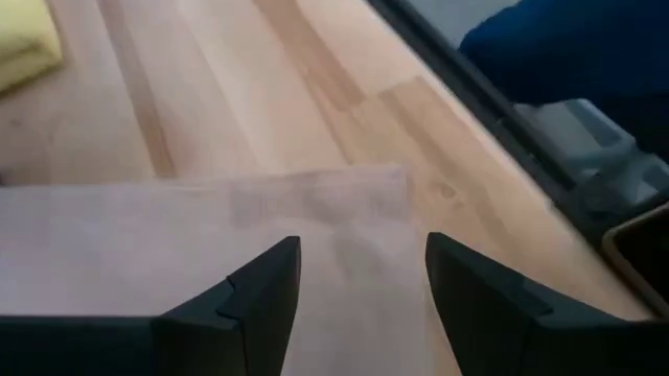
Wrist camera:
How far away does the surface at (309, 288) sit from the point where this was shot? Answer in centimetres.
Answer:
Roughly 12.8cm.
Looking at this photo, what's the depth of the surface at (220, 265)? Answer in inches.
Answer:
Roughly 5.3in.
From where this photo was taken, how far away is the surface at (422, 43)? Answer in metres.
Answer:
Roughly 0.181m.
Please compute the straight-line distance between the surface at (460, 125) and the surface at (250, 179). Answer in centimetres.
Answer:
Roughly 9.9cm.
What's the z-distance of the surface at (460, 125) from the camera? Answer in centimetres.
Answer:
Roughly 15.6cm.
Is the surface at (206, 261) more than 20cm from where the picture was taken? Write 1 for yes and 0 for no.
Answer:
0
